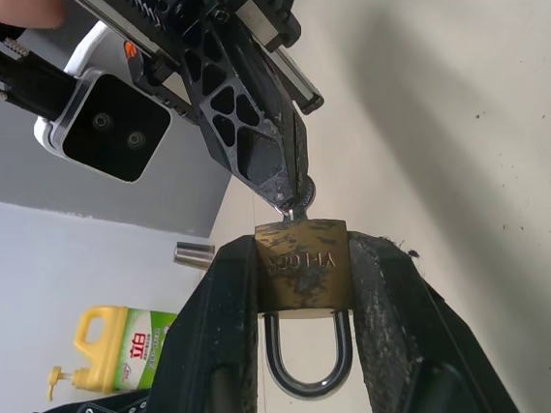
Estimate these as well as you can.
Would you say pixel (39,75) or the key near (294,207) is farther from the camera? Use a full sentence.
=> From the camera's viewpoint, the farther of pixel (39,75) and the key near (294,207) is pixel (39,75).
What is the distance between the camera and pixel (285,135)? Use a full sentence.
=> The z-distance from the camera to pixel (285,135) is 4.1 in.
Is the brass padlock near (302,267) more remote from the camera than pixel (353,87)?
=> nope
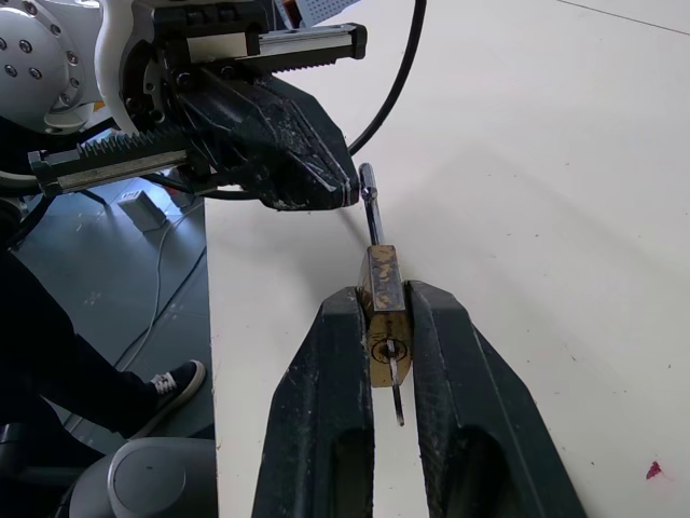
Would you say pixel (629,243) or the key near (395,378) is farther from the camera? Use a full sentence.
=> From the camera's viewpoint, the farther of pixel (629,243) and the key near (395,378) is pixel (629,243).
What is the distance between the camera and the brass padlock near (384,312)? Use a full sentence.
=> The z-distance from the camera to the brass padlock near (384,312) is 3.4 in.
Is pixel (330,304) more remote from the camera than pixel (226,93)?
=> nope
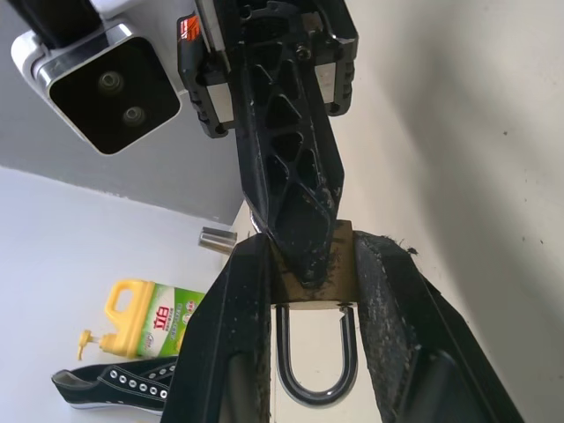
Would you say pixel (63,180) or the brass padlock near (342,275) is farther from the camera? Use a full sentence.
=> From the camera's viewpoint, the farther of pixel (63,180) and the brass padlock near (342,275) is pixel (63,180).
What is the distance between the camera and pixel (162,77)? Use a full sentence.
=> The z-distance from the camera to pixel (162,77) is 5.0 in.
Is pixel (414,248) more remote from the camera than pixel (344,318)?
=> yep
